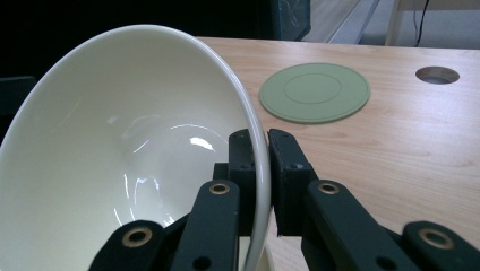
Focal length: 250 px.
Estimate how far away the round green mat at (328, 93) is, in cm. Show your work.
Physical size ≈ 15.6 cm
Edge pixels: (259, 93), (369, 93)
Size in the image = 369 - 259 = 110 px
Distance = focal length × physical size / size in the image = 250 × 15.6 / 110 = 35.5 cm
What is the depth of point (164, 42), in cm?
12.8
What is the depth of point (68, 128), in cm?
16.3
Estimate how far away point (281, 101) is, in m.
0.364
